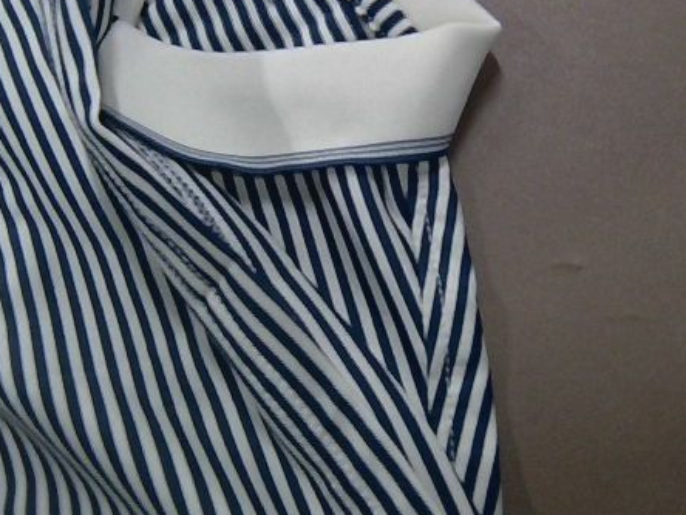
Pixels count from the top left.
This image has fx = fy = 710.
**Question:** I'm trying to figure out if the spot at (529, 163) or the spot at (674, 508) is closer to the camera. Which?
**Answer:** Looks like the spot at (674, 508).

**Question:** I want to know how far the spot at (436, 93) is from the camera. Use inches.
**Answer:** I'd say 7.8 inches.

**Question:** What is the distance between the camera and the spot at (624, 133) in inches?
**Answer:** Looks like 7.8 inches.

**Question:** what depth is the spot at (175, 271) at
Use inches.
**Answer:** 8.1 inches, roughly.

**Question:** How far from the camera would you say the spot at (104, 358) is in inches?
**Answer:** 8.4 inches, roughly.

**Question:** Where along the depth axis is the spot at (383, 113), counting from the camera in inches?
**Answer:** It's roughly 7.9 inches from the lens.

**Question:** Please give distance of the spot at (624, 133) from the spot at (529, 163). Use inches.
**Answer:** The distance is about 1.1 inches.

